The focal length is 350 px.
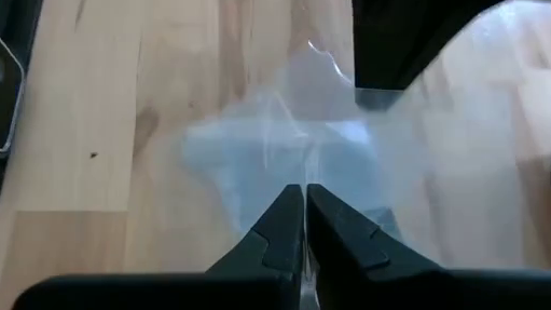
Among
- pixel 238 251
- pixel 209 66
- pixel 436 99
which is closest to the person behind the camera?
pixel 238 251

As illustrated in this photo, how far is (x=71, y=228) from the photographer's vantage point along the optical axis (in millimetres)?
155

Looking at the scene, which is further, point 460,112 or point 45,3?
point 460,112

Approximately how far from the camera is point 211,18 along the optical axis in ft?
0.710

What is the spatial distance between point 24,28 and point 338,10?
19.8cm

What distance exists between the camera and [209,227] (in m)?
0.175

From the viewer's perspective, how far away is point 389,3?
142 millimetres

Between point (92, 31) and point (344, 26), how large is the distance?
0.543ft

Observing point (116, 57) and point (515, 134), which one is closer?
point (116, 57)

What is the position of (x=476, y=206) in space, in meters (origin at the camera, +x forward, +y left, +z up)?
(0.233, -0.134, -0.035)

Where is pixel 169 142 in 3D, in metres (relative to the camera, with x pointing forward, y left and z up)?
(0.182, 0.055, 0.007)

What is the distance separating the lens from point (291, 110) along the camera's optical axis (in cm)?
21.2

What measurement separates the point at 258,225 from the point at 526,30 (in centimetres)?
37.1

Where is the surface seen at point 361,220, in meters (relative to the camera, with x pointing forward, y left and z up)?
(0.079, -0.019, -0.015)

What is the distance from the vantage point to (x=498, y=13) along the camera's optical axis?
319mm

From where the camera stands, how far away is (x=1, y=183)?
15.2cm

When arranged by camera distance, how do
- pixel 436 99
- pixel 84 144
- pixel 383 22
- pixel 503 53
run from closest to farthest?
1. pixel 383 22
2. pixel 84 144
3. pixel 436 99
4. pixel 503 53

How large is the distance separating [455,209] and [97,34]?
0.241 metres

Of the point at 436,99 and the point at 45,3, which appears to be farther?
the point at 436,99

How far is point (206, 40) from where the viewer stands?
8.26 inches

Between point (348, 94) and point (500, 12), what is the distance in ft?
0.684

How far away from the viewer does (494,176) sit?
0.248 m

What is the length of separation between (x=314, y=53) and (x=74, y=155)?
15.6 centimetres
